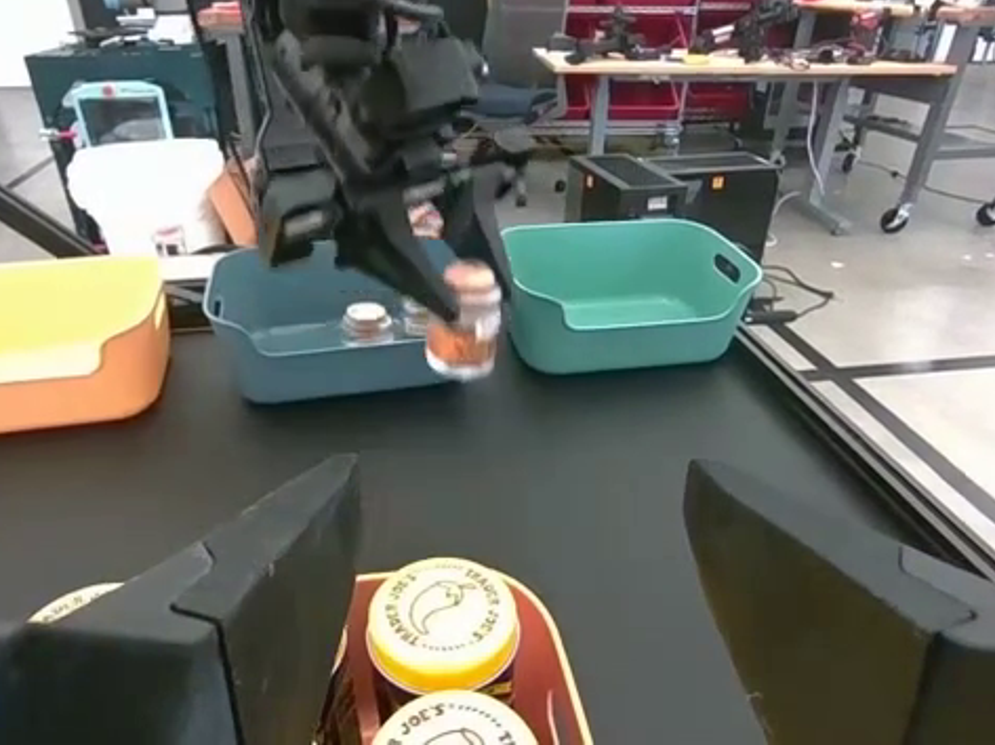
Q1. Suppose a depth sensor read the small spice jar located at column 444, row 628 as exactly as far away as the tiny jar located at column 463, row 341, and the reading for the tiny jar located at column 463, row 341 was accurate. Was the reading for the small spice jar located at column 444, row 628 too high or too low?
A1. too high

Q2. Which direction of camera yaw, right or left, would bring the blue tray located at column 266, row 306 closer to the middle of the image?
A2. left

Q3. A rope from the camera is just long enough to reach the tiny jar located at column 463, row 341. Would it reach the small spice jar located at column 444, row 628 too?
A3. yes

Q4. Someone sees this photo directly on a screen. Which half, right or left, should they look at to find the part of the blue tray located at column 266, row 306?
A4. left

